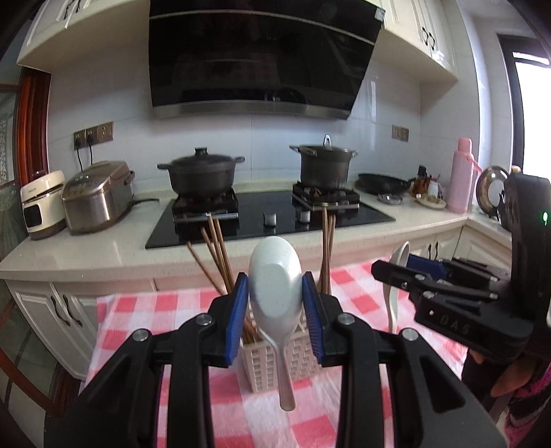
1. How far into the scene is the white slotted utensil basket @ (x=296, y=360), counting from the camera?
9.4 inches.
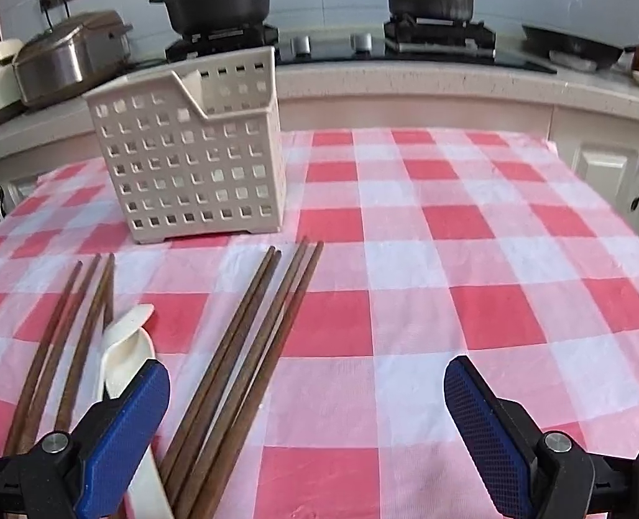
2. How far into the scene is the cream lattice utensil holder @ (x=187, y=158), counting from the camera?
11.1 inches.
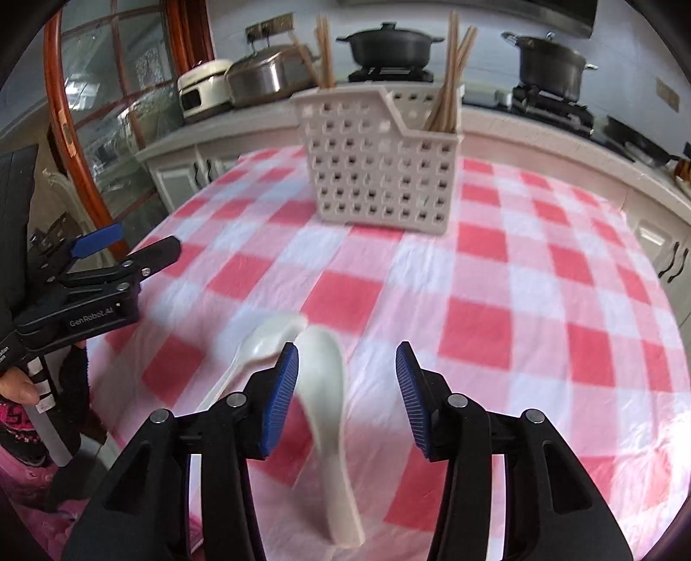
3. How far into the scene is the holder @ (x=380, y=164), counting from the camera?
8.7 inches.
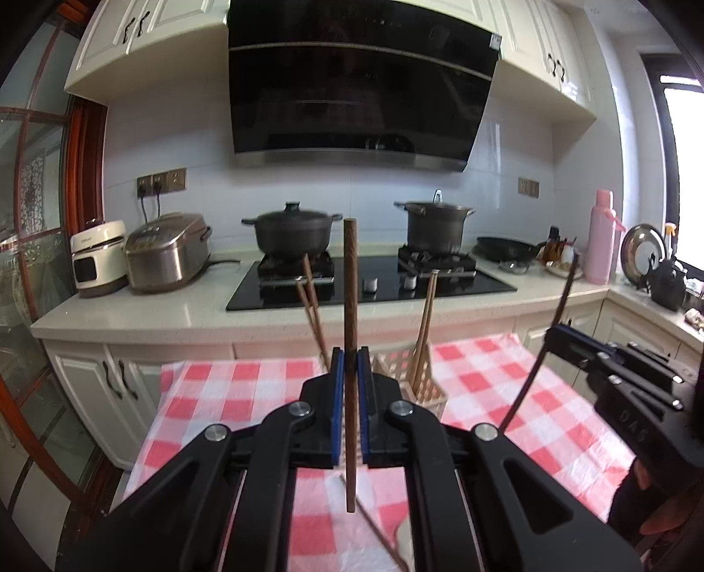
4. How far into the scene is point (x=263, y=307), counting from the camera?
23.1 inches.
